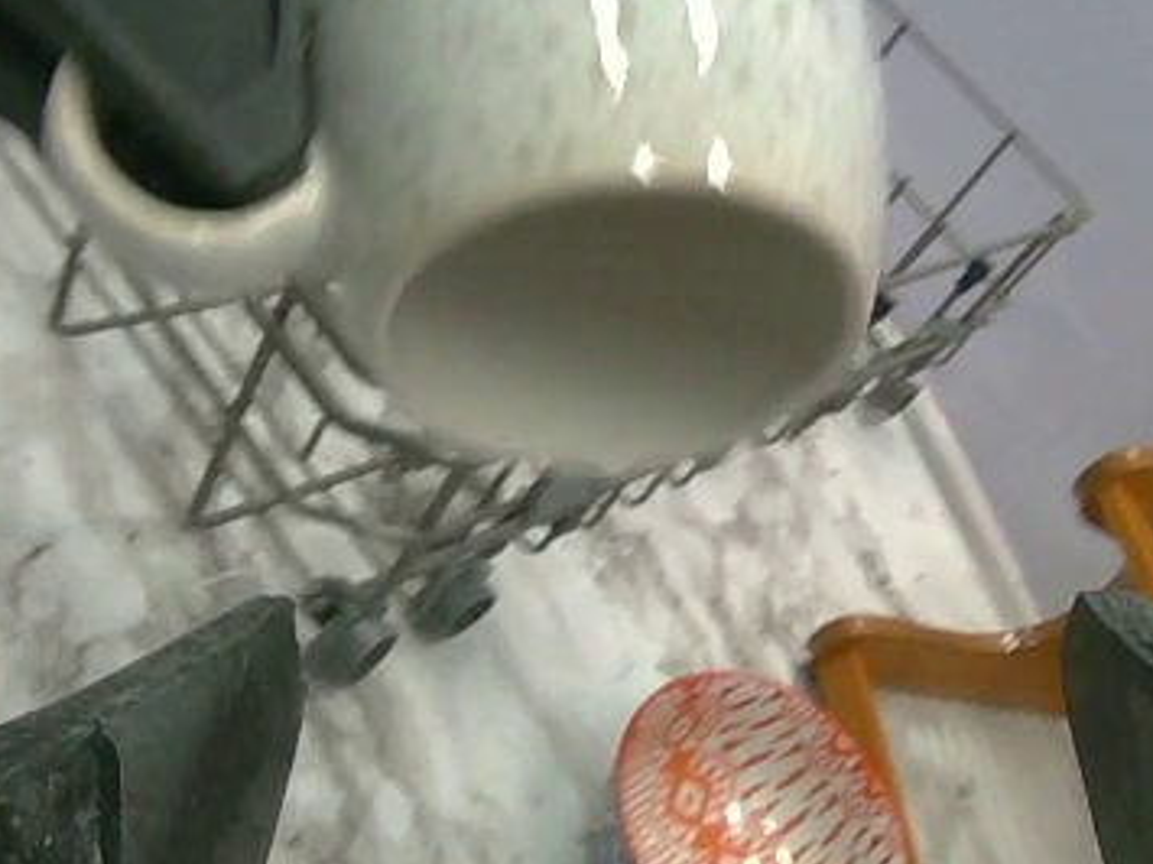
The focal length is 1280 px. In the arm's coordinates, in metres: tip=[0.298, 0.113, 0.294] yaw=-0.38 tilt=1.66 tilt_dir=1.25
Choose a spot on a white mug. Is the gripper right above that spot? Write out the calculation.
White mug: pixel (582, 206)
Spot straight below the gripper: below the image
Error right in the image ≈ -0.022 m
Error up in the image ≈ 0.053 m
Image right, in the arm's axes = (cos(yaw), sin(yaw)) = (cos(-0.38), sin(-0.38)) = (0.929, -0.371)
Image up, in the arm's axes = (-sin(yaw), cos(yaw)) = (0.371, 0.929)
Move = error right × image right + error up × image up = -0.022 × (0.929, -0.371) + 0.053 × (0.371, 0.929) = (-0.001, 0.057) m
Target = tip + move = (0.298, 0.113) + (-0.001, 0.057) = (0.297, 0.170) m
Distance to move = √((-0.001)² + 0.057²) = 0.057 m
Lined up (within 0.02 m)? 0.057 ≥ 0.02, so no
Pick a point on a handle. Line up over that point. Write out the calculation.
Handle: pixel (235, 254)
Spot straight below the gripper: below the image
Error right in the image ≈ -0.061 m
Error up in the image ≈ 0.060 m
Image right, in the arm's axes = (cos(yaw), sin(yaw)) = (cos(-0.38), sin(-0.38)) = (0.929, -0.371)
Image up, in the arm's axes = (-sin(yaw), cos(yaw)) = (0.371, 0.929)
Move = error right × image right + error up × image up = -0.061 × (0.929, -0.371) + 0.060 × (0.371, 0.929) = (-0.034, 0.078) m
Target = tip + move = (0.298, 0.113) + (-0.034, 0.078) = (0.264, 0.191) m
Distance to move = √((-0.034)² + 0.078²) = 0.085 m
Lined up before the move (within 0.02 m)? 0.085 ≥ 0.02, so no
